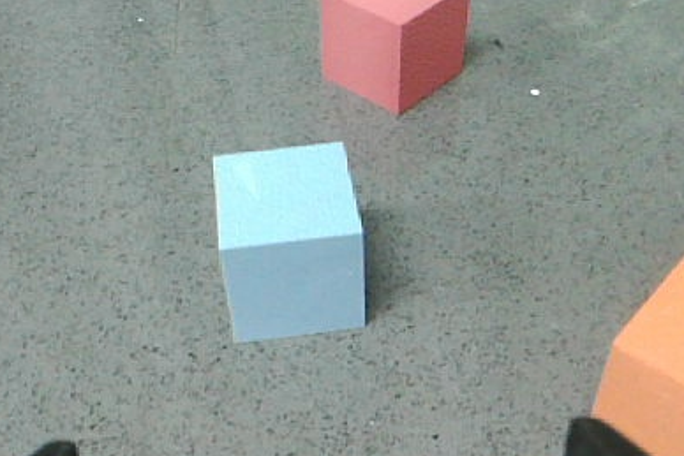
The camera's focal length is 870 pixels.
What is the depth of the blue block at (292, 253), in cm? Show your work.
Real span ≈ 8.3 cm
Edges: (281, 150), (301, 334)
Span in the image = √((301 - 281)² + (334 - 150)²) = 185 px
Distance = focal length · real span / span in the image = 870 · 8.3 / 185 = 39.0 cm
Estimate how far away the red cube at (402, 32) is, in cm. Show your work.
Real span ≈ 8.3 cm
Edges: (323, 32), (466, 32)
Span in the image = 466 - 323 = 143 px
Distance = focal length · real span / span in the image = 870 · 8.3 / 143 = 50.5 cm
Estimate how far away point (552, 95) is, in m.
0.51
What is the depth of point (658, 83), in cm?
51.5
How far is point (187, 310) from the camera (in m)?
0.41
